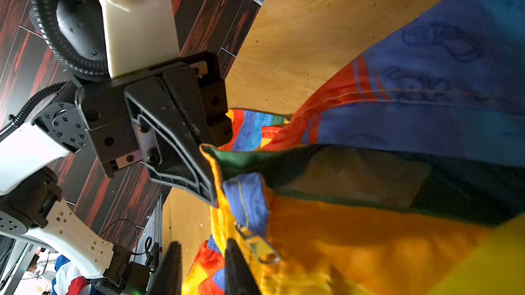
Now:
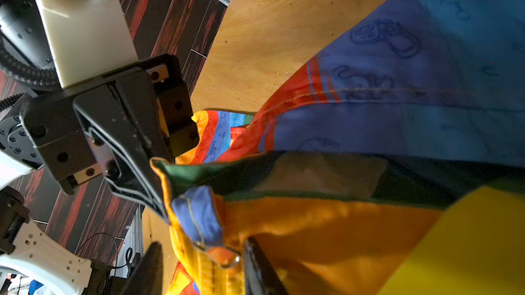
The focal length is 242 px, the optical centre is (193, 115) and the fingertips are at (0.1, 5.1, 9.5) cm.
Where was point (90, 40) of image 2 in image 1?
[142, 34]
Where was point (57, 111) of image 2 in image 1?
[108, 98]
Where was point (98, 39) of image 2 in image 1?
[149, 33]
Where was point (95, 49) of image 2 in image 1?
[145, 43]
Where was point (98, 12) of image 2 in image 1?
[153, 8]
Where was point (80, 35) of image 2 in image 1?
[134, 29]
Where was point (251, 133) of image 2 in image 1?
[293, 128]
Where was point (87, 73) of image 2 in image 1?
[135, 66]
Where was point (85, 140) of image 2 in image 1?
[131, 127]
